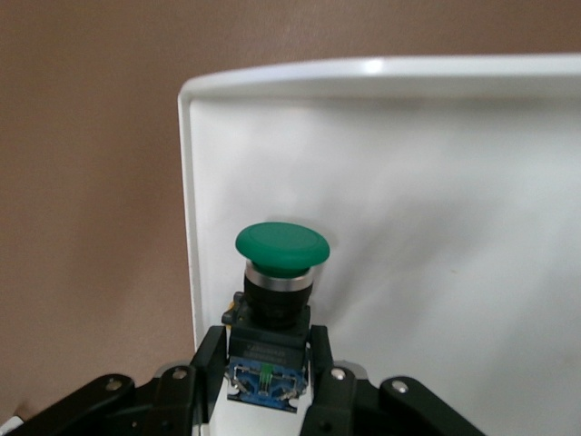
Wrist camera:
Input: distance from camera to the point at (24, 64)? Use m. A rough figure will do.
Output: Close to 0.25 metres.
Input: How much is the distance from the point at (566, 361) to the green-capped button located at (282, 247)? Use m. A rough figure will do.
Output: ~0.18 metres
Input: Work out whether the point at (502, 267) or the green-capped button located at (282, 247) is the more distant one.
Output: I'd go with the point at (502, 267).
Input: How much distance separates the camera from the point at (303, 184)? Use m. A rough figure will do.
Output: About 0.19 metres from the camera.
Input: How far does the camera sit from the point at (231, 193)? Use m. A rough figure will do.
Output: Its depth is about 0.21 metres.
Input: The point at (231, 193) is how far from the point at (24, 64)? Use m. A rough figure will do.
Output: 0.19 metres
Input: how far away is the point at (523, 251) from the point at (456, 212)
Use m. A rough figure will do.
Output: Roughly 0.04 metres.
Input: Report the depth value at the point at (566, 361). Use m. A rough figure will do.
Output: The camera is 0.19 metres from the point at (566, 361).
